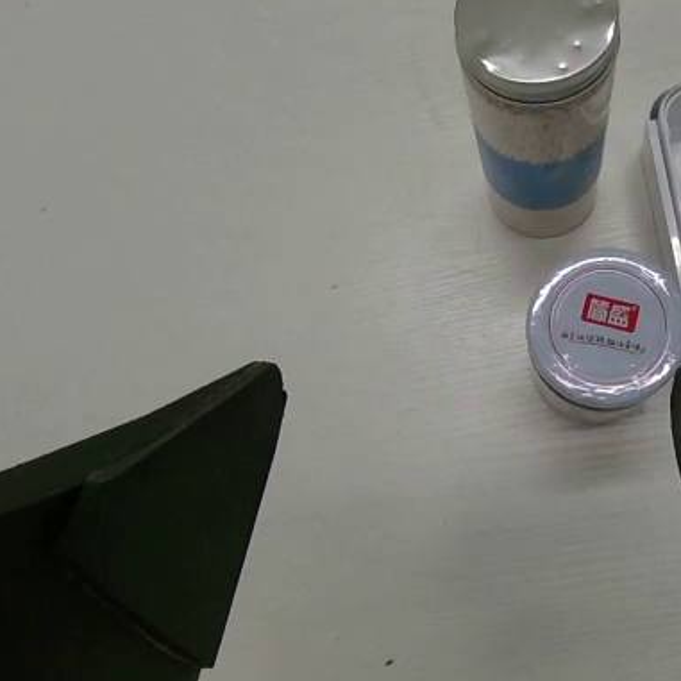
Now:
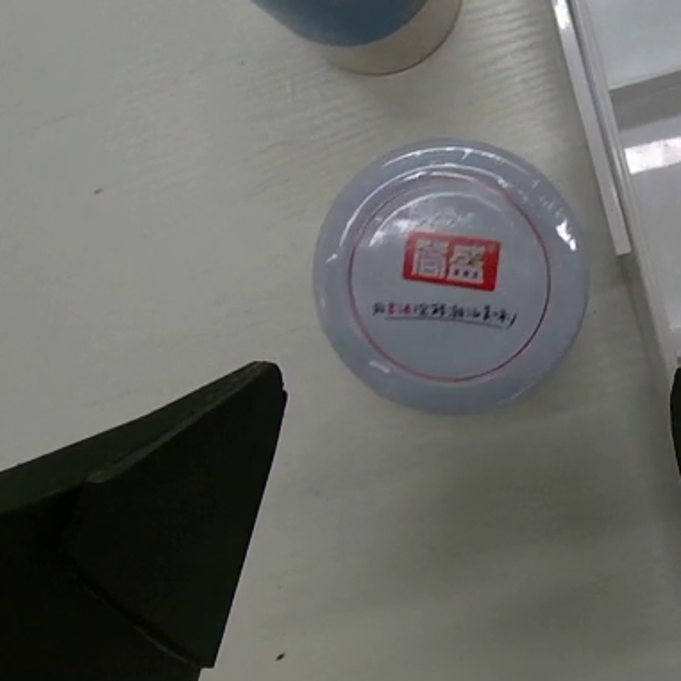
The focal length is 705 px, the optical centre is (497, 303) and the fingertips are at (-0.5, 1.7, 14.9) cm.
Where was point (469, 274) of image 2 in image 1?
[620, 321]
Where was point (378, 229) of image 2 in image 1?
[569, 291]
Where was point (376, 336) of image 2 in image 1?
[560, 350]
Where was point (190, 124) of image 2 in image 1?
[406, 252]
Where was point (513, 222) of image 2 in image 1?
[648, 295]
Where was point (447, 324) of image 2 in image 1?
[604, 348]
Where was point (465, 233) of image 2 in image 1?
[619, 298]
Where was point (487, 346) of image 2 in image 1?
[625, 366]
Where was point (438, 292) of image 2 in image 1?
[601, 329]
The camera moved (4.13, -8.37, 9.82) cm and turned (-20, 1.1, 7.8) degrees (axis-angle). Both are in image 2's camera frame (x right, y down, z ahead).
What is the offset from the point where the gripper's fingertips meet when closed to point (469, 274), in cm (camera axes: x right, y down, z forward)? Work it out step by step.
Match in image 1: (620, 321)
Lens distortion: small
Without the rotation = (620, 321) rotated by (20, -1.1, -7.8) degrees = (597, 50)
Parallax in y = 50 - 274 = -224 px
Pixels from centre = 50 - 303 = -253 px
Depth = (focal length · move down - pixels from centre · move ahead) / parallax = (705 · (-8.37) - (-253) · 9.82) / (-224) = (-5900.85 - (-2484.46)) / (-224) = -3416.39 / (-224) = 15.3 cm
Right of the camera = (x - centre x) · depth / focal length = (469 - 497) · 15.3 / 705 = -0.6 cm
Down from the camera = (y - centre y) · depth / focal length = (274 - 303) · 15.3 / 705 = -0.6 cm
Offset = (right, down, depth) - fingertips = (-0.6, -0.6, 15.3) - (-0.5, 1.7, 14.9) = (-0.1, -2.3, 0.4) cm
Between the fingers? no
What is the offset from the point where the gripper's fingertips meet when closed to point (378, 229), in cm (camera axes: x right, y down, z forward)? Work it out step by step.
Match in image 1: (569, 291)
Lens distortion: small
Without the rotation = (569, 291) rotated by (20, -1.1, -7.8) degrees = (540, 24)
Parallax in y = 24 - 229 = -205 px
Pixels from centre = 24 - 303 = -279 px
Depth = (focal length · move down - pixels from centre · move ahead) / parallax = (705 · (-8.37) - (-279) · 9.82) / (-205) = (-5900.85 - (-2739.78)) / (-205) = -3161.07 / (-205) = 15.4 cm
Right of the camera = (x - centre x) · depth / focal length = (378 - 497) · 15.4 / 705 = -2.6 cm
Down from the camera = (y - centre y) · depth / focal length = (229 - 303) · 15.4 / 705 = -1.6 cm
Offset = (right, down, depth) - fingertips = (-2.6, -1.6, 15.4) - (-0.5, 1.7, 14.9) = (-2.1, -3.3, 0.5) cm
Between the fingers? no
